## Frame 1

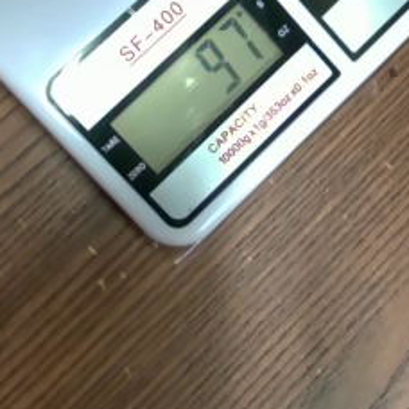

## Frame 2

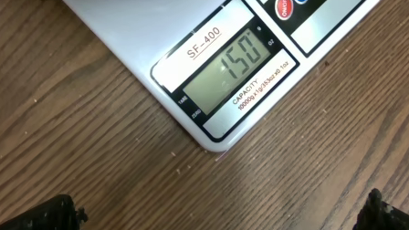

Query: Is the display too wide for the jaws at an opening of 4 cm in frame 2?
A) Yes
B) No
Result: B)
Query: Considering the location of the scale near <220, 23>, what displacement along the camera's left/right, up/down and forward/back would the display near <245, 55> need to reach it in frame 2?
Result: 1.4 cm to the left / 1.7 cm up / 0.2 cm back
